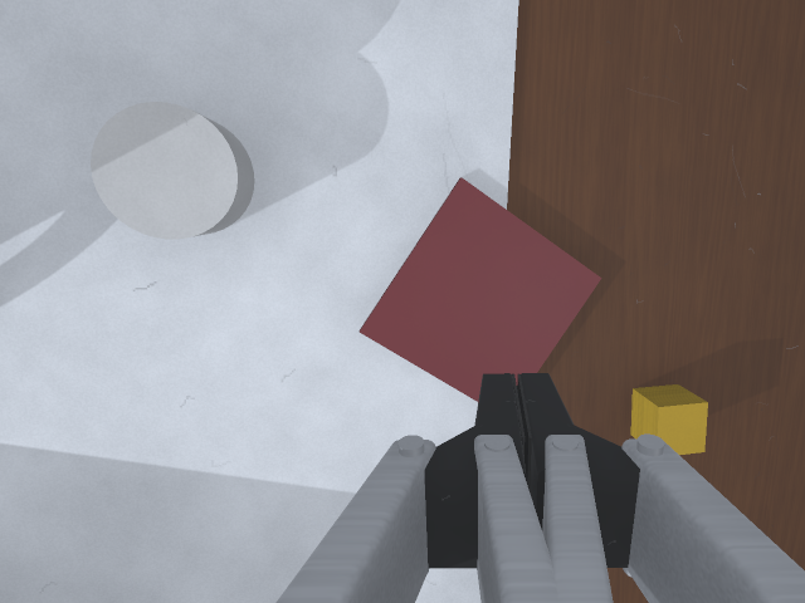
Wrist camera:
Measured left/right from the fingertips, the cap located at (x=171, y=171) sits ten centimetres left.
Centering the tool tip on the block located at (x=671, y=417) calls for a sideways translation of seven centimetres right.
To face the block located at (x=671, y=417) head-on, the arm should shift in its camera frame down.
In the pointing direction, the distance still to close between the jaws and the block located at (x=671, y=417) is seven centimetres.
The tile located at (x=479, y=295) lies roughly eight centimetres from the fingertips.
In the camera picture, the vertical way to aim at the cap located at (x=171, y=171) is up.
